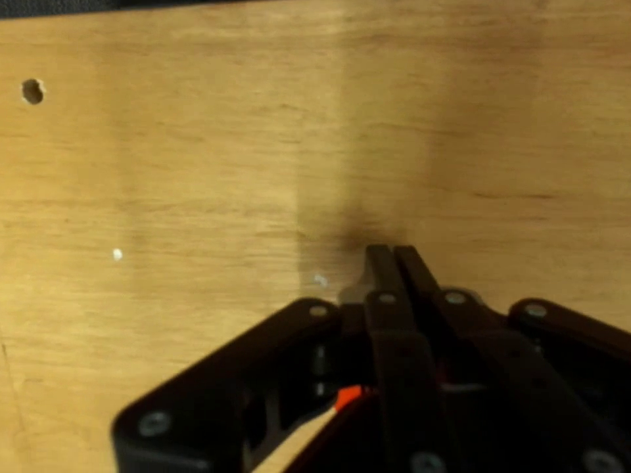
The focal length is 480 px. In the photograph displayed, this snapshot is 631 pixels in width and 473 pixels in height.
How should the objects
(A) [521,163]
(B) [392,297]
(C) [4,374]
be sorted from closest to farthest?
(B) [392,297] → (A) [521,163] → (C) [4,374]

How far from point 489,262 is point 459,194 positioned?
2.7 centimetres

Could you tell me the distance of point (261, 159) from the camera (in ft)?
0.57

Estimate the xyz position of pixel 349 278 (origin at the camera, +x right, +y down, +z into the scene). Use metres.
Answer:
(0.013, 0.016, 0.182)

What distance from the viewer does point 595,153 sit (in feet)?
0.51

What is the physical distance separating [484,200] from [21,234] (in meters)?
0.18

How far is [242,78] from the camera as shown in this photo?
168 mm

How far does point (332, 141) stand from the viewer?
0.17 m

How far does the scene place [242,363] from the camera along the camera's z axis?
9.9cm

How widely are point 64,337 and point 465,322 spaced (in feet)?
0.58

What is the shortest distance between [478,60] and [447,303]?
0.265 ft

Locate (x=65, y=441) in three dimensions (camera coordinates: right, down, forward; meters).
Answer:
(-0.119, 0.098, 0.229)

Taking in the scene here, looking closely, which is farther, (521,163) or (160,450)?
(521,163)

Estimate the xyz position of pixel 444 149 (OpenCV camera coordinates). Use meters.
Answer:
(0.043, -0.029, 0.164)

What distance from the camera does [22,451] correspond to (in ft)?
0.77

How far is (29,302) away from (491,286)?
192 mm

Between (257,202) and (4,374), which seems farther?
(4,374)

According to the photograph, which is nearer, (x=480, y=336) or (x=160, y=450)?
(x=160, y=450)

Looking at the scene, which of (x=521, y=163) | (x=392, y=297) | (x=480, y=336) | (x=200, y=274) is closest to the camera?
(x=480, y=336)

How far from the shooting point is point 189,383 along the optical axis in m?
0.09

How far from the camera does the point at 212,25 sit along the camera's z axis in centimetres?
16.4

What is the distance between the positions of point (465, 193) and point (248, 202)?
78 millimetres

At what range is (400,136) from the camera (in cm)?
16.5
